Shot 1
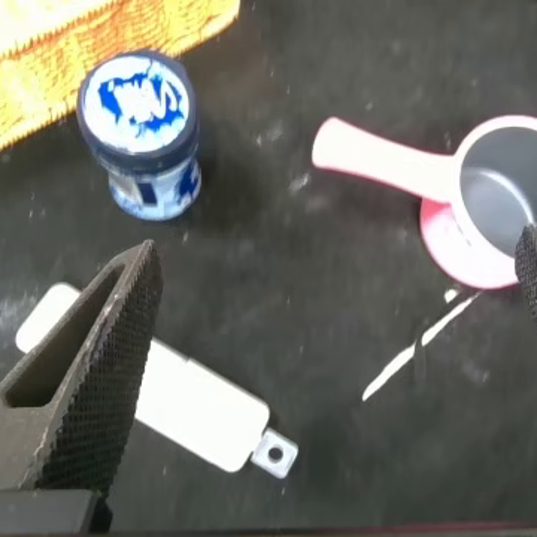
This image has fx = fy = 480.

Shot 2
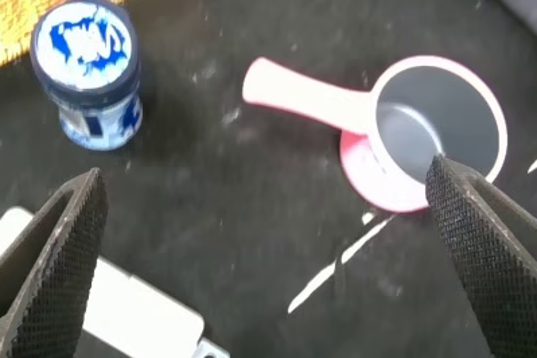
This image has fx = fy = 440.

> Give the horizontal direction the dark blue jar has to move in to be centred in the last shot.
right
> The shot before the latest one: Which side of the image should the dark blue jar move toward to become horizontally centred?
right
